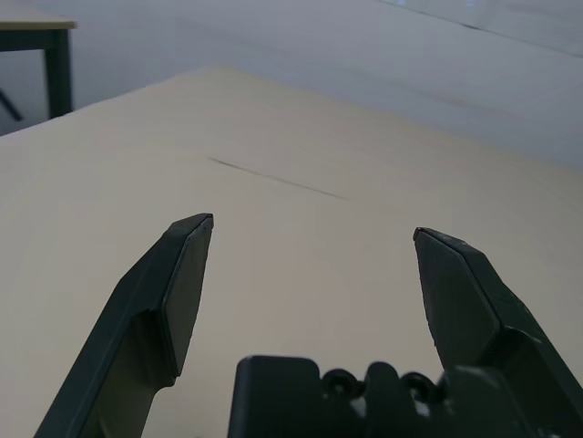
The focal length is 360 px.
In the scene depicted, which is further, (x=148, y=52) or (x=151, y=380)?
(x=148, y=52)

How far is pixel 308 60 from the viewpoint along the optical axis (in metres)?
0.902

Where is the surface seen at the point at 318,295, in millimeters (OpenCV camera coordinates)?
(20, 55, 259)

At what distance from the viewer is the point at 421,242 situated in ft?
0.373

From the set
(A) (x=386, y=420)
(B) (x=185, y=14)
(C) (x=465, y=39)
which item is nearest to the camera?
(A) (x=386, y=420)

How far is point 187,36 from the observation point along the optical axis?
992 millimetres

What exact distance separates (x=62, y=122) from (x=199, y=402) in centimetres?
41.5

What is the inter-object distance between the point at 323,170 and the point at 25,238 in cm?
32.0

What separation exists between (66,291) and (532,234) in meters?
0.458

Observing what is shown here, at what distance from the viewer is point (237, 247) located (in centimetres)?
29.0

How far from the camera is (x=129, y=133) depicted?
450 millimetres

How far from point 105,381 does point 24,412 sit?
0.454 ft

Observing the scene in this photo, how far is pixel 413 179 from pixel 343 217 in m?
0.175

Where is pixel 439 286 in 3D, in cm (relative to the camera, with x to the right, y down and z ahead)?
(4.2, 1.9, 10.1)

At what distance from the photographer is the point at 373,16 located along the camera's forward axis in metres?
0.817

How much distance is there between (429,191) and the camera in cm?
46.3

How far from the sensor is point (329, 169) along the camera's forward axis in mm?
465

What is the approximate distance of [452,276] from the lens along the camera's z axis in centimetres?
9.5

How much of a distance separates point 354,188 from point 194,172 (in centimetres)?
18.6

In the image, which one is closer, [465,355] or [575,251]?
[465,355]

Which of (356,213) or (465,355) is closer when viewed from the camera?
(465,355)

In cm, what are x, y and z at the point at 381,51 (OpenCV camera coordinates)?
(21.3, -39.6, 84.0)

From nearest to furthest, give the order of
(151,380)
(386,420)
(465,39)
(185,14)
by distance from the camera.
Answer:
(386,420) < (151,380) < (465,39) < (185,14)
